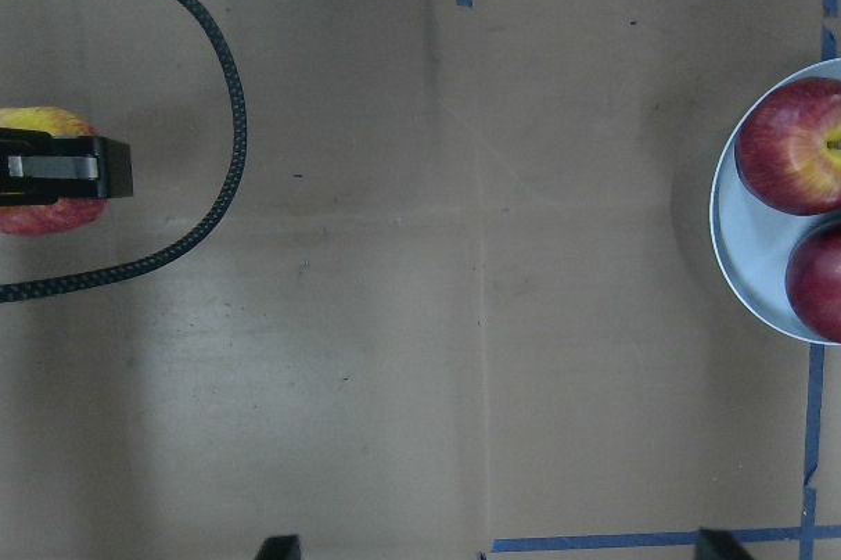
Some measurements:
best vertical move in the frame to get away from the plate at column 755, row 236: down
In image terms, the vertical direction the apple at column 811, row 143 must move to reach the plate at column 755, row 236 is down.
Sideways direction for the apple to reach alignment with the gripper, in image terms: left.
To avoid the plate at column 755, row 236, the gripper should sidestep left.
